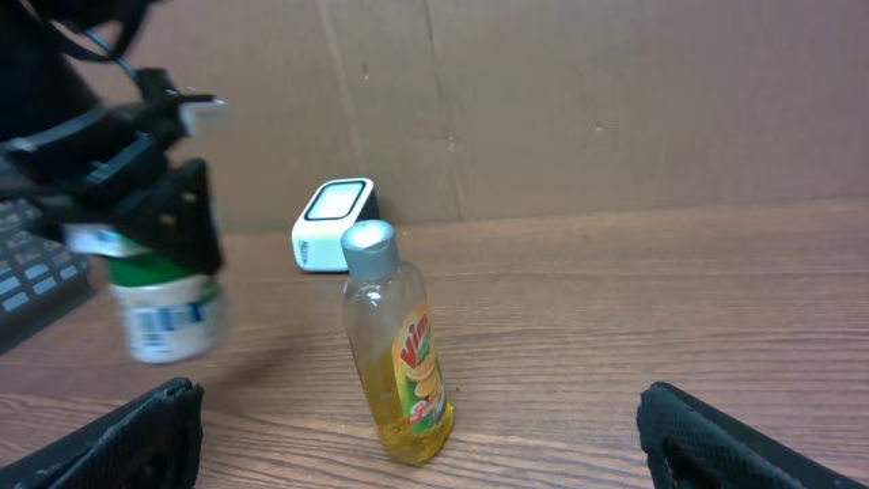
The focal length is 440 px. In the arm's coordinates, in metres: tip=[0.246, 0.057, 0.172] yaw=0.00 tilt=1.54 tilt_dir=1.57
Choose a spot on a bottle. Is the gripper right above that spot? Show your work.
Bottle: at (387, 323)
Where the gripper would land: below the image
Gap right in the image ≈ -0.039 m
Gap up in the image ≈ 0.137 m
Image right, in the arm's axes = (cos(yaw), sin(yaw)) = (cos(0.00), sin(0.00)) = (1.000, 0.000)
Image up, in the arm's axes = (-sin(yaw), cos(yaw)) = (0.000, 1.000)
Move = gap right × image right + gap up × image up = -0.039 × (1.000, 0.000) + 0.137 × (0.000, 1.000) = (-0.039, 0.137) m
Goal = tip + move = (0.246, 0.057) + (-0.039, 0.137) = (0.207, 0.194) m
Distance to move = √((-0.039)² + 0.137²) = 0.142 m
Lined up (within 0.02 m)? 0.142 ≥ 0.02, so no
